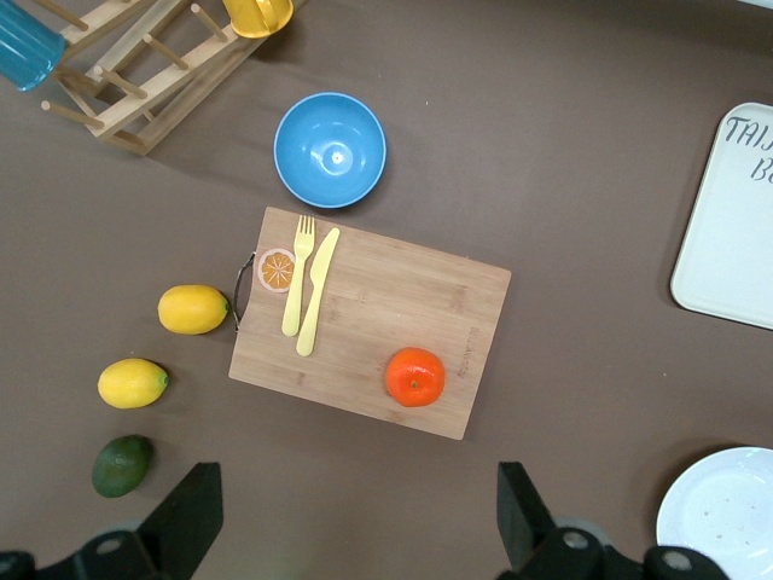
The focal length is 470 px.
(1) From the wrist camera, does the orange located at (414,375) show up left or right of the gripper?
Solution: right
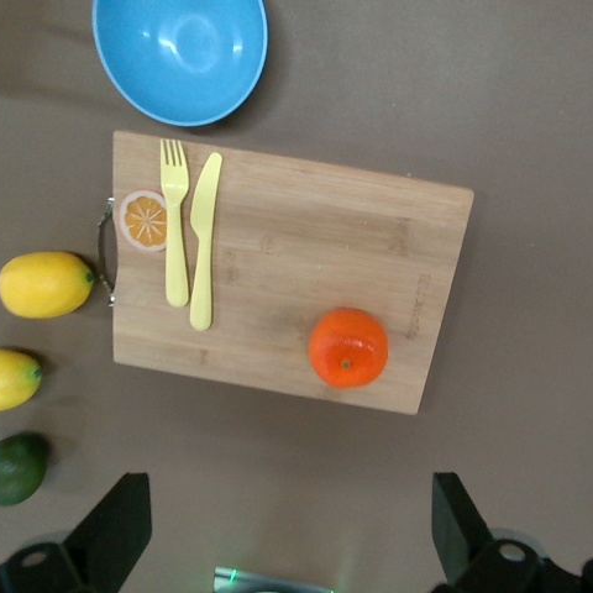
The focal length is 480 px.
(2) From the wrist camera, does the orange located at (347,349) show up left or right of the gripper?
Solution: right
